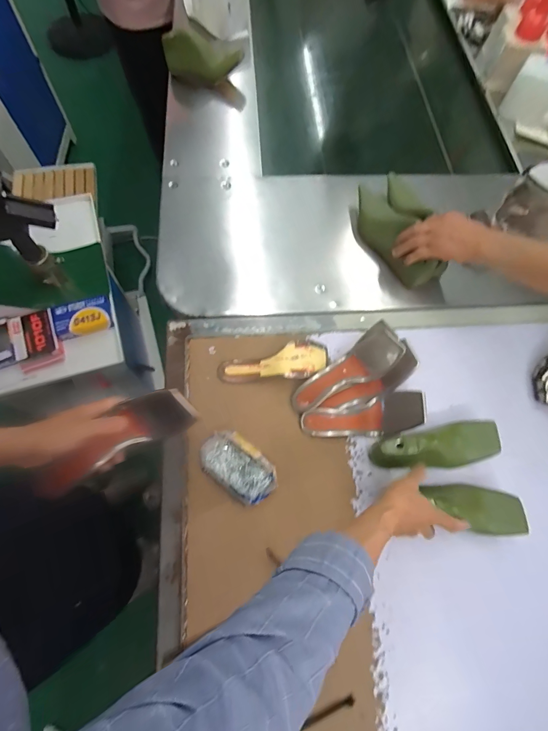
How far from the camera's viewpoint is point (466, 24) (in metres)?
1.093

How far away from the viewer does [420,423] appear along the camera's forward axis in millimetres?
582

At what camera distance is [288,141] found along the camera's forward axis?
98.9 centimetres

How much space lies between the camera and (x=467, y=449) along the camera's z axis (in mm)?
587

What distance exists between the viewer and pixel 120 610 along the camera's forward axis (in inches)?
31.07

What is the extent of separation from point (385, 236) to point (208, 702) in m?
0.785

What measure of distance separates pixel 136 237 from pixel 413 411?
1.452 metres

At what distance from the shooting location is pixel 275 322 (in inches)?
27.09

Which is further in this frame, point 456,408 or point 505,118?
point 505,118

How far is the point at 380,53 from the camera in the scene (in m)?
1.354

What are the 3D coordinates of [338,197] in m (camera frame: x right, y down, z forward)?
(0.159, -0.418, 0.833)

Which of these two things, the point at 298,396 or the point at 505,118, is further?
the point at 505,118

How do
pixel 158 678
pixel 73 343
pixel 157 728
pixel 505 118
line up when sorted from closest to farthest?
pixel 157 728, pixel 158 678, pixel 73 343, pixel 505 118

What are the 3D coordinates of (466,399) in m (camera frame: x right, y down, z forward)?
(0.368, 0.065, 0.642)

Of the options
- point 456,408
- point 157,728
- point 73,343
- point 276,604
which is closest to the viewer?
point 157,728

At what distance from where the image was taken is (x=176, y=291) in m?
0.711

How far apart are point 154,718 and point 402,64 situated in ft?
6.256

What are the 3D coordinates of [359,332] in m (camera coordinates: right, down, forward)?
(0.176, -0.068, 0.687)

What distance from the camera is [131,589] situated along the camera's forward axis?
2.700 ft

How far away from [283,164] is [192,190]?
33.4 centimetres

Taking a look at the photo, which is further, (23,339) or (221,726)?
(23,339)

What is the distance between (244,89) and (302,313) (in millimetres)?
822

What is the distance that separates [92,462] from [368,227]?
71.4cm
